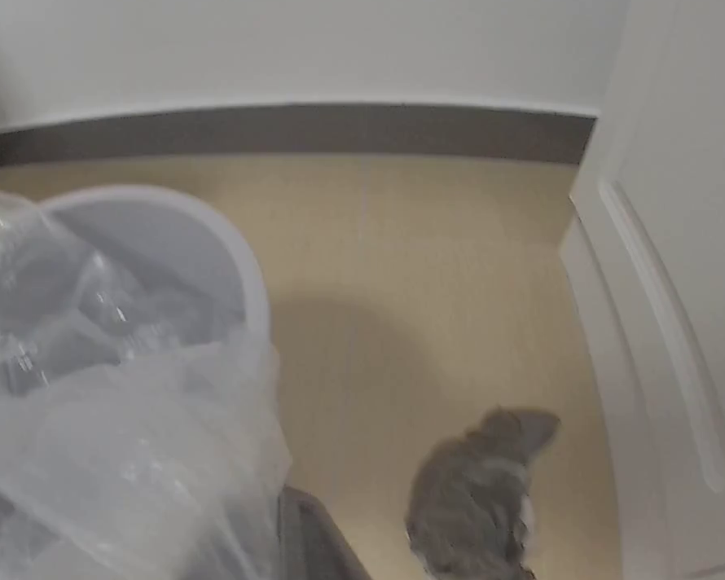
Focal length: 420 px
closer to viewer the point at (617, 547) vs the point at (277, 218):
the point at (617, 547)
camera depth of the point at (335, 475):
35.0 centimetres
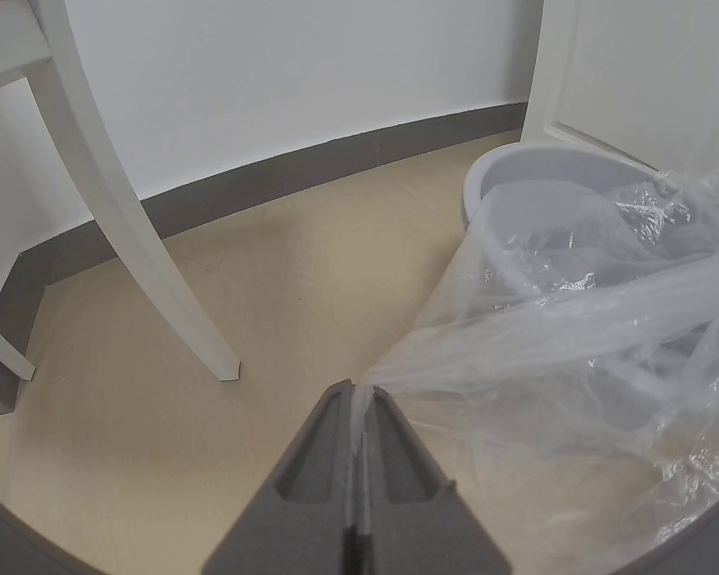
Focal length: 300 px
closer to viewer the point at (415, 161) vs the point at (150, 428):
the point at (150, 428)
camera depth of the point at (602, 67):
31.2 centimetres
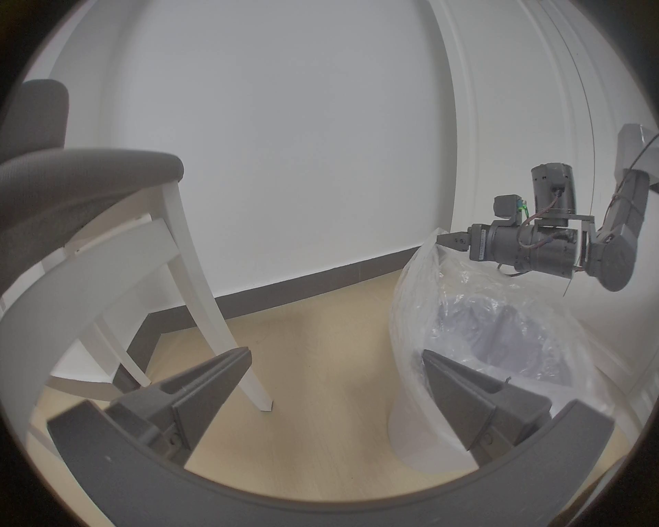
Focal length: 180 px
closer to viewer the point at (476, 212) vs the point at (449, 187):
the point at (476, 212)
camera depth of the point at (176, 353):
39.9 centimetres
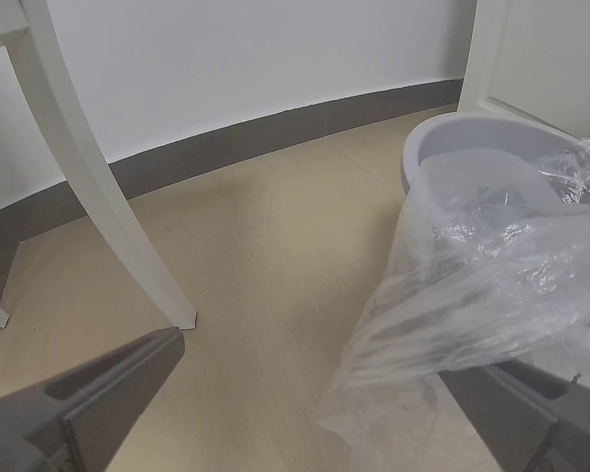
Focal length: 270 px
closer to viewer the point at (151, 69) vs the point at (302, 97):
the point at (151, 69)
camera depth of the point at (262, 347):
31.8 centimetres
